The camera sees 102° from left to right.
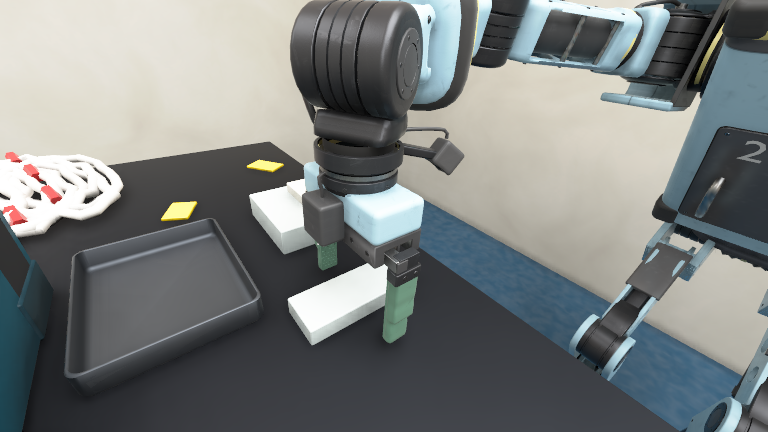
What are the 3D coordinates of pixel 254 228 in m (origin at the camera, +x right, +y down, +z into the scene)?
(-0.183, 0.018, 0.444)

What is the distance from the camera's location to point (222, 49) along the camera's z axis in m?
1.513

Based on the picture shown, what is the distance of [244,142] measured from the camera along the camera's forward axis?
176.1cm

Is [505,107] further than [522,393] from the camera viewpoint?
Yes

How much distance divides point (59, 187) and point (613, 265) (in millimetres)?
1737

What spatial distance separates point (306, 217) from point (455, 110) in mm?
1694

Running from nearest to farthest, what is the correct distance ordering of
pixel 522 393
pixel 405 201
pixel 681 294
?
pixel 405 201
pixel 522 393
pixel 681 294

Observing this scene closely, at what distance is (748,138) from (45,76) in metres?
2.009

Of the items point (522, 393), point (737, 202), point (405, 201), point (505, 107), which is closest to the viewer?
point (405, 201)

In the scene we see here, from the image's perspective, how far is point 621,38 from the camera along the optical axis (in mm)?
457

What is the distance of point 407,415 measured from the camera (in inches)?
9.36

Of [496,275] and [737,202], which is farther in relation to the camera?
[496,275]

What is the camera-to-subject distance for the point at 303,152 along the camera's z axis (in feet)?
6.607

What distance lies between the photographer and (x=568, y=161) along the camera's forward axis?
4.510 feet

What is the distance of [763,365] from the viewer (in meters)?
0.556

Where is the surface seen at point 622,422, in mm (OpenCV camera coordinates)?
(184, 159, 242)

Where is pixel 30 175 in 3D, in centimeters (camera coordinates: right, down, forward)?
(-56.8, -6.5, 50.4)

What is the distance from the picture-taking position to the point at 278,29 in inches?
64.01

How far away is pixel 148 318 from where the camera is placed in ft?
0.979

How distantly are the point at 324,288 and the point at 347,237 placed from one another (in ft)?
0.309

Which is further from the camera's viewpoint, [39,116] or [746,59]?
[39,116]

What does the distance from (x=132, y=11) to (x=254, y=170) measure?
49.04 inches

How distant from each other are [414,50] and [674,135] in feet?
4.366
